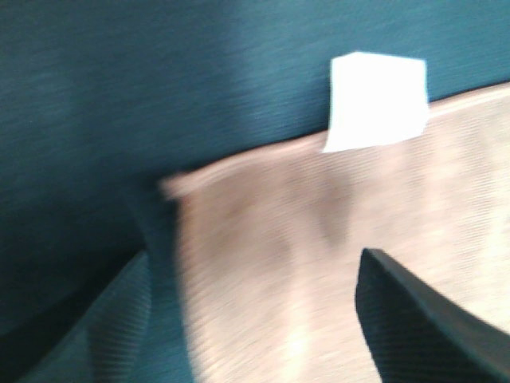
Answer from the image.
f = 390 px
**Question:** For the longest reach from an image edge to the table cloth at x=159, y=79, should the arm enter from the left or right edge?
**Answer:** right

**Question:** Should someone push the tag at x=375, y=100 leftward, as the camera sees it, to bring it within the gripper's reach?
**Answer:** yes

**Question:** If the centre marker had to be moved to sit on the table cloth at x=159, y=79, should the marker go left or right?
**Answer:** left

